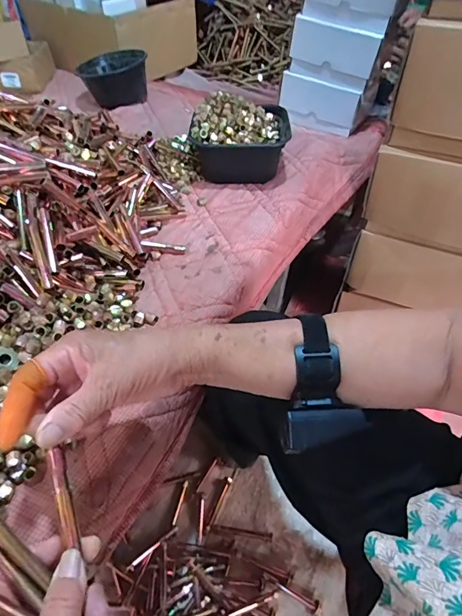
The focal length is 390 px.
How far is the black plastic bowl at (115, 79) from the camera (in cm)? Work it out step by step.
Edges: (75, 72), (146, 73)
True size ~ 16.1 cm
Size in pixels = sqrt((146 - 75)**2 + (73 - 72)**2) = 71 px
Distance from the camera = focal length * true size / size in pixels = 390 * 16.1 / 71 = 88.4 cm
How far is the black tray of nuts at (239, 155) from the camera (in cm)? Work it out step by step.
Edges: (188, 136), (291, 136)
True size ~ 18.0 cm
Size in pixels = 291 - 188 = 103 px
Distance from the camera = focal length * true size / size in pixels = 390 * 18.0 / 103 = 68.2 cm
